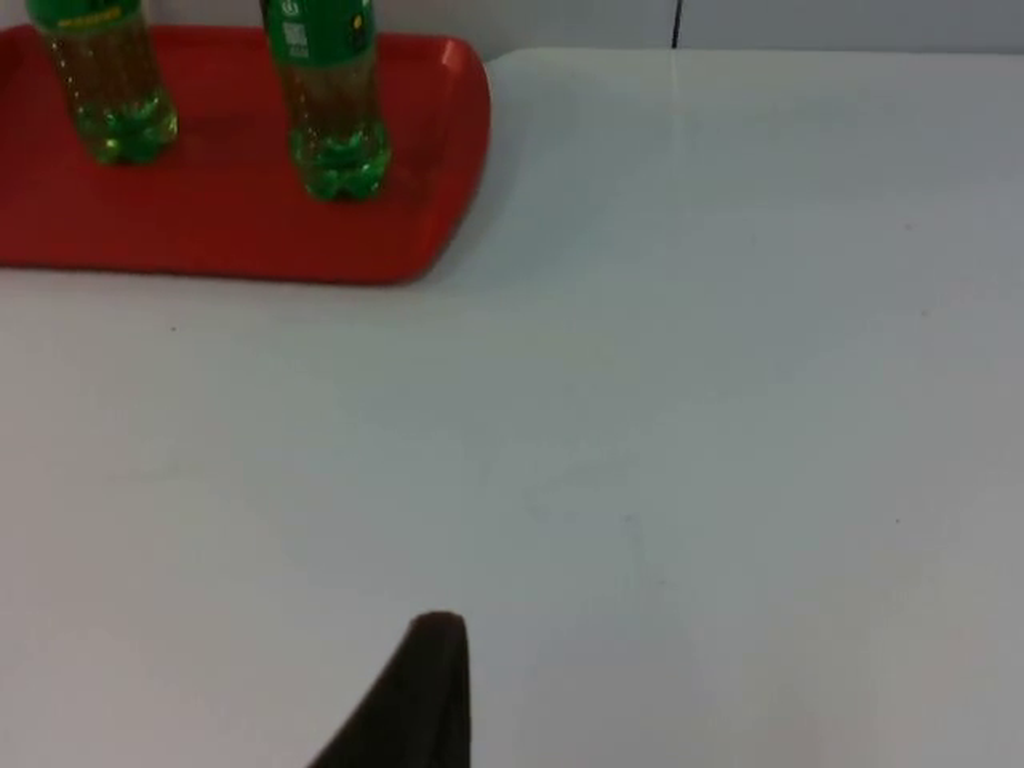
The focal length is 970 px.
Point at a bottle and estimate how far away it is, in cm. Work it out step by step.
Location: (98, 39)
Endpoints: (65, 88), (154, 59)
Size in pixels = √((154 − 65)² + (88 − 59)²) = 94 px
Actual size ≈ 5.7 cm
Depth = focal length × actual size / size in pixels = 970 × 5.7 / 94 = 58.8 cm
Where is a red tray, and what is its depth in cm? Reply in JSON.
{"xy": [221, 207], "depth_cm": 61.2}
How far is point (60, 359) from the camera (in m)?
0.536
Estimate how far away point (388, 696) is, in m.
0.092
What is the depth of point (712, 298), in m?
0.561
